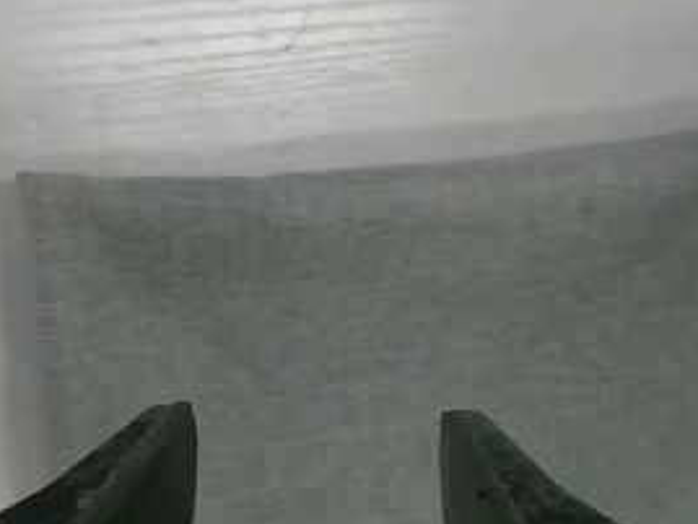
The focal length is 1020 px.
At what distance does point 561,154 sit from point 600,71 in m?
0.029

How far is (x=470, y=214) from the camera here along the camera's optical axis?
296mm

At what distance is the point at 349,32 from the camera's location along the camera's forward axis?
0.275m

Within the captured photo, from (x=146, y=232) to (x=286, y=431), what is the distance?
0.215 feet

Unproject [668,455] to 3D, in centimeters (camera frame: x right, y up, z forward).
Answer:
(10.7, -6.5, 33.6)

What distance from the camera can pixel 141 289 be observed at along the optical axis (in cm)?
25.5

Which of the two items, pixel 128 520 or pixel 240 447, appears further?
pixel 240 447

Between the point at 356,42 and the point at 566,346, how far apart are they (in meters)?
0.112

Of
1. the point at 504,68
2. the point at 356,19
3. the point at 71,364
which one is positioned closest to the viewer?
the point at 71,364

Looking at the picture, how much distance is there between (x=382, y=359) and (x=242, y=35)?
95mm

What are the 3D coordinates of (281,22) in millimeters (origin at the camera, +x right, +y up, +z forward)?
(-17, 62, 267)

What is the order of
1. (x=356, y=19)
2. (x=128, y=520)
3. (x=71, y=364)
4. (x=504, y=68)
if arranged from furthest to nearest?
1. (x=504, y=68)
2. (x=356, y=19)
3. (x=71, y=364)
4. (x=128, y=520)

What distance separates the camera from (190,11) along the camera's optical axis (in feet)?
0.840

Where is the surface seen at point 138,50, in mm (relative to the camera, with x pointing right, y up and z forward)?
(-51, 51, 251)

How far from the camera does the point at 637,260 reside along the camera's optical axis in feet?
1.061

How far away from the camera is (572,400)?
31.2 cm

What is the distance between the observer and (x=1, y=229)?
9.47 inches

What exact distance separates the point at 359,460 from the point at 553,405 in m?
0.066

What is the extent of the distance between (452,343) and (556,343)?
1.42 inches

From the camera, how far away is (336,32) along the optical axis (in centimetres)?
27.3

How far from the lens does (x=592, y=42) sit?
0.310 metres

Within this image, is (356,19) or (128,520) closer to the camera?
(128,520)
